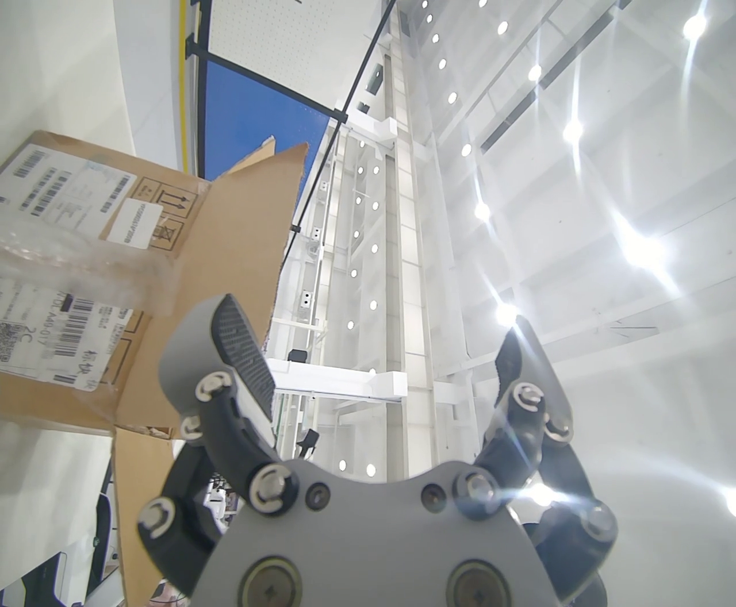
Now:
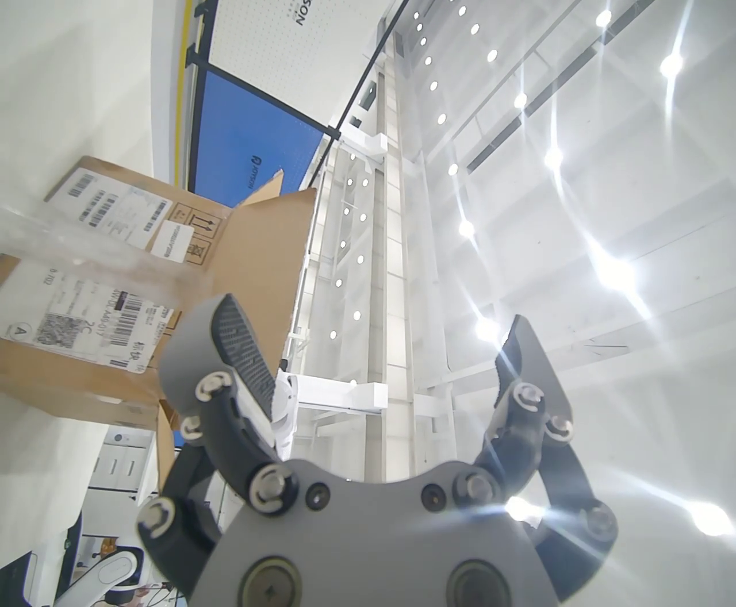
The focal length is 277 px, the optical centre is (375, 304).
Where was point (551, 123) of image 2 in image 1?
[572, 93]
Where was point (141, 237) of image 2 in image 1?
[96, 219]
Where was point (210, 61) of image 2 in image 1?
[210, 50]
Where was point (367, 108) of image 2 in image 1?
[374, 92]
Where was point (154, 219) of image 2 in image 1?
[114, 197]
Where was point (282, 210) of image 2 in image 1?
[266, 175]
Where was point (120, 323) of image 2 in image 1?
[67, 328]
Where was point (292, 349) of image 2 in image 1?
[311, 340]
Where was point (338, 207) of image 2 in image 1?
[349, 197]
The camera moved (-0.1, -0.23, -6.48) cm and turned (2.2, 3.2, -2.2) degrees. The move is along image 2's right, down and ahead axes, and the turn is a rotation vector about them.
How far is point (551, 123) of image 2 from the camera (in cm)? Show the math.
In image 1: (572, 93)
Lens distortion: too large to triangulate
Depth by eye: about 387.0 cm
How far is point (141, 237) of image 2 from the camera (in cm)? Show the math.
In image 1: (96, 219)
Lens distortion: too large to triangulate
Depth by eye: about 26.2 cm
